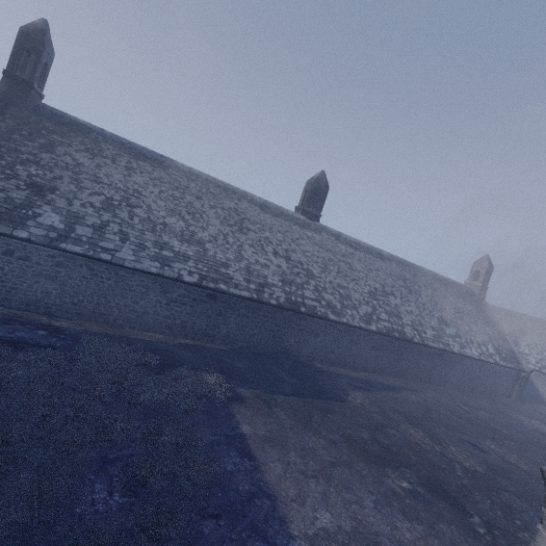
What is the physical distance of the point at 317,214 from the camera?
2465 cm

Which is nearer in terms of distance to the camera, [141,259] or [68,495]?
[68,495]

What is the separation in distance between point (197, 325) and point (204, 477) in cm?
927

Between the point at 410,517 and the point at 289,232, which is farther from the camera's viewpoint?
the point at 289,232

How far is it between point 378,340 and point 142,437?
16.9m

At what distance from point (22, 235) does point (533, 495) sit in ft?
73.1

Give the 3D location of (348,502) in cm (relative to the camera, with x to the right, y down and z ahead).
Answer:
(197, 597, 832)

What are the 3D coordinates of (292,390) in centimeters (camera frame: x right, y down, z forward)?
(88, 522, 1405)

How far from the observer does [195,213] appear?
58.8 feet

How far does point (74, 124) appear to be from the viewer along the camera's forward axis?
16.9 meters

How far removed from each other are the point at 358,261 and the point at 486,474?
50.6 ft

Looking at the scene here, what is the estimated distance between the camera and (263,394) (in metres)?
12.7

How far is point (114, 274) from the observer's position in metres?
13.8

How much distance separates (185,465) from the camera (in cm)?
708

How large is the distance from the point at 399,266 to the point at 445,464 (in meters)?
18.7

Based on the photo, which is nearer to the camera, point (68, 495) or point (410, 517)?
point (68, 495)

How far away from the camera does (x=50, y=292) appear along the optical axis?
513 inches

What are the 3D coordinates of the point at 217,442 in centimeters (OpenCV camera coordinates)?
(-155, 471, 886)

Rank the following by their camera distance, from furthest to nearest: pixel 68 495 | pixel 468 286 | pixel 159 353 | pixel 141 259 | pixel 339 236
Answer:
pixel 468 286
pixel 339 236
pixel 141 259
pixel 159 353
pixel 68 495

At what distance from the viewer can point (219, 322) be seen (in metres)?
16.2

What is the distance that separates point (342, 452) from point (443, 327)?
62.8 ft

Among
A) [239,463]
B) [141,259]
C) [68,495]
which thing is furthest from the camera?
[141,259]

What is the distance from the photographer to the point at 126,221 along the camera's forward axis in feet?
49.6
